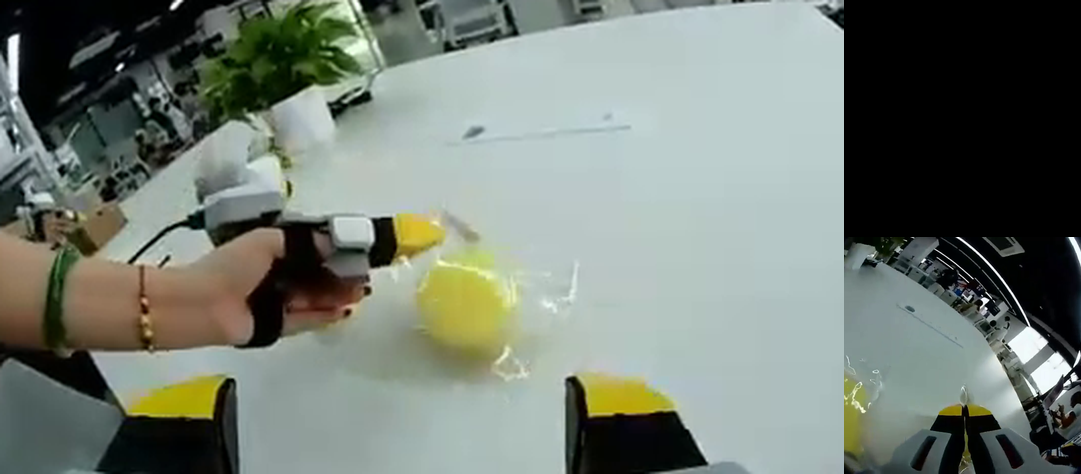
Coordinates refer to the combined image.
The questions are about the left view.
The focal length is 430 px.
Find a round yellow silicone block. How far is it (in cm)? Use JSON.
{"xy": [466, 297], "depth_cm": 28.4}
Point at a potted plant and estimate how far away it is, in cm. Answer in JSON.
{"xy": [273, 63], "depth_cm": 82.6}
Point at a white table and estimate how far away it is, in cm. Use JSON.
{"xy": [724, 119], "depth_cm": 39.9}
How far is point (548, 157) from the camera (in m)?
0.503
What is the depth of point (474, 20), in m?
3.310
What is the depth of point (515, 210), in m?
0.441
